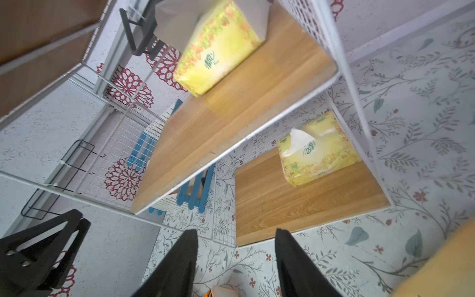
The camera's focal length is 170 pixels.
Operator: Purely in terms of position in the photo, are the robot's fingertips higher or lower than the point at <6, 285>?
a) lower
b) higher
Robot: b) higher
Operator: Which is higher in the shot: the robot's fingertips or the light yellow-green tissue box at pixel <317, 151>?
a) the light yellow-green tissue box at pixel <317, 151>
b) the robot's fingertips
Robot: a) the light yellow-green tissue box at pixel <317, 151>
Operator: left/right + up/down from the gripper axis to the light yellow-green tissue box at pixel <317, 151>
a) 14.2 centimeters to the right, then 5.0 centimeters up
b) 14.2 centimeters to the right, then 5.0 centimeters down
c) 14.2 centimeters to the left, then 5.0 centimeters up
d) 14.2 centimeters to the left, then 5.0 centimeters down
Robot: b) 14.2 centimeters to the right, then 5.0 centimeters down
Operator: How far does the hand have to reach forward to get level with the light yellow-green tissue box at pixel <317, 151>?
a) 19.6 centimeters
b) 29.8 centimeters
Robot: a) 19.6 centimeters
